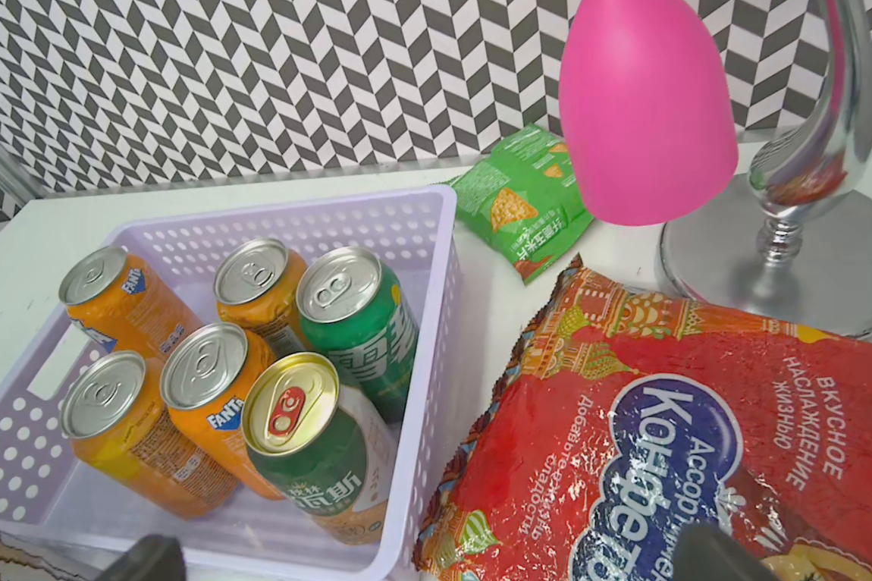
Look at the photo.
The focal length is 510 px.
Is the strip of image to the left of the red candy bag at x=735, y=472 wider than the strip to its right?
yes

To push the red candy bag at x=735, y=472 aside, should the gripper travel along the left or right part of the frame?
right

